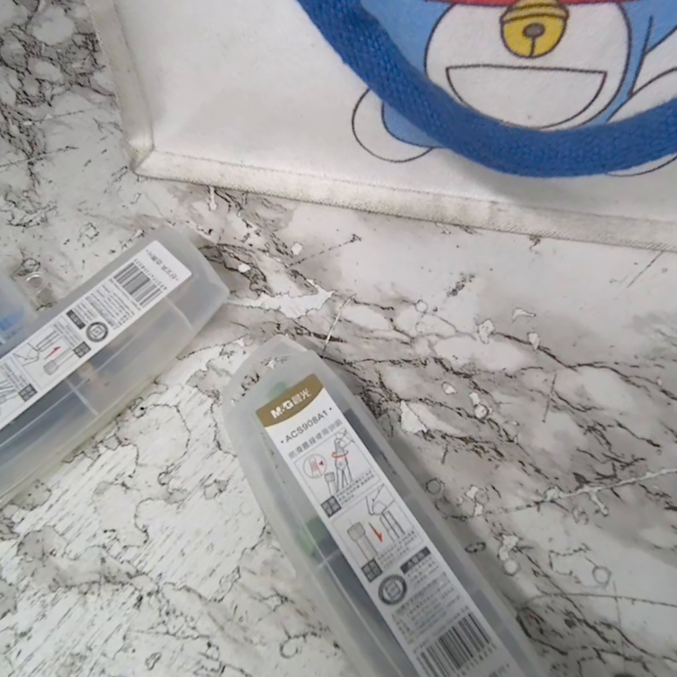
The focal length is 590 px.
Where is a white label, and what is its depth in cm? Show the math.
Position in the image: (442, 632)
Edge pixels: (357, 575), (425, 531)
Span in the image = sqrt((425 - 357)**2 + (575 - 531)**2) = 81 px
Real span ~ 2.4 cm
Depth = focal length * real span / span in the image = 590 * 2.4 / 81 = 17.5 cm
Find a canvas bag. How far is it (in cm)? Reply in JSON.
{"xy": [634, 61], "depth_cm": 18.1}
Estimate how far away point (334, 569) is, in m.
0.178
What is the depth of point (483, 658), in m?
0.166
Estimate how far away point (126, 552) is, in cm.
20.1
